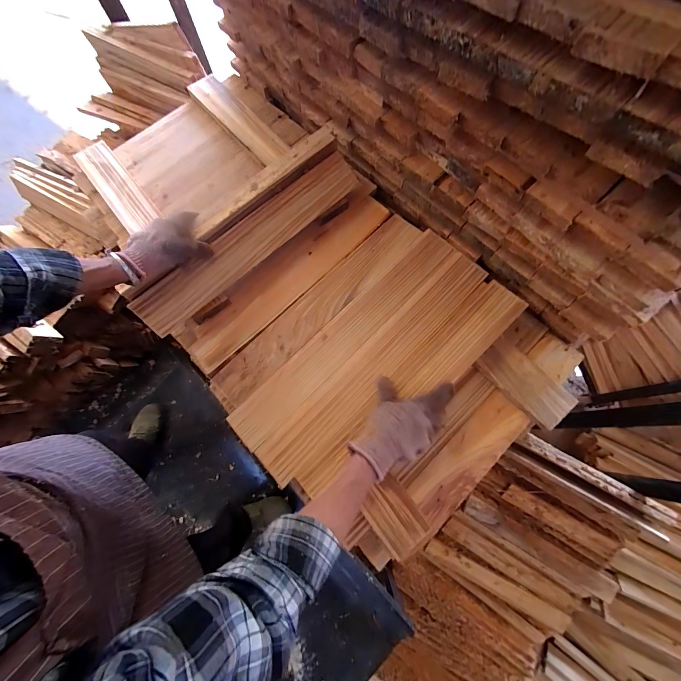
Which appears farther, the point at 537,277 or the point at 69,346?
the point at 69,346

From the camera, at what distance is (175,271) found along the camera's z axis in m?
0.508

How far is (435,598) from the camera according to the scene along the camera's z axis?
1166 mm

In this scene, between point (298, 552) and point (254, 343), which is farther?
point (254, 343)

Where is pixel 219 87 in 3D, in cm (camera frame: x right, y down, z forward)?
(-28.6, -59.9, 71.3)

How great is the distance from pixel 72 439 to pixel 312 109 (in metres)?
0.805

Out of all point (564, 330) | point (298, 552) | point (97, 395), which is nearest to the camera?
point (298, 552)

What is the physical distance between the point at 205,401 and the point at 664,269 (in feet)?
3.897

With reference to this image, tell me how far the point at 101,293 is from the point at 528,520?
65.92 inches

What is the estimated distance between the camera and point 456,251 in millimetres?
575

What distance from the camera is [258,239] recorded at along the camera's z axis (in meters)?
0.549

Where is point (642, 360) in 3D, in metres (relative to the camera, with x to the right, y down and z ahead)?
(1.375, 0.089, 1.372)

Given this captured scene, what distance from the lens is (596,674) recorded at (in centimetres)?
125.6

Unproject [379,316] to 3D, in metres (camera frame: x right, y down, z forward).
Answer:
(0.072, -0.044, 0.550)

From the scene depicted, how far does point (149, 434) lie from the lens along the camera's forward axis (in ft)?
3.308

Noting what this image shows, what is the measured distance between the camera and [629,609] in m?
1.197

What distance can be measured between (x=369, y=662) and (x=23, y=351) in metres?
1.369

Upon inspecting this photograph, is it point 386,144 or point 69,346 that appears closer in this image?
point 386,144

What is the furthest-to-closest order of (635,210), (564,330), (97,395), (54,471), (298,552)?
(97,395)
(564,330)
(54,471)
(635,210)
(298,552)

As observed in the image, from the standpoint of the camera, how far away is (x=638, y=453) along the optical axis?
4.769 feet

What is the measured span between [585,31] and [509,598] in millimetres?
1560

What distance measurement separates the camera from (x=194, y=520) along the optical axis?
1006 millimetres

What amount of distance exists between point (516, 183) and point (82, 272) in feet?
1.935
